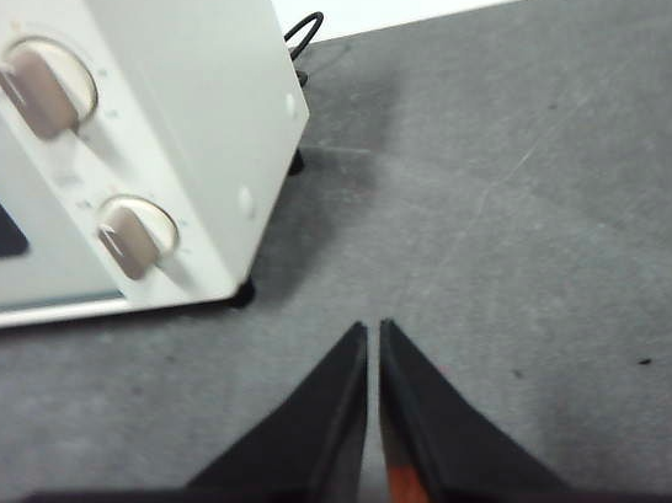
Your fingertips get to the knob near 42,78 if you move the hand 0.125 meters left, 0.041 meters up and 0.111 meters forward.
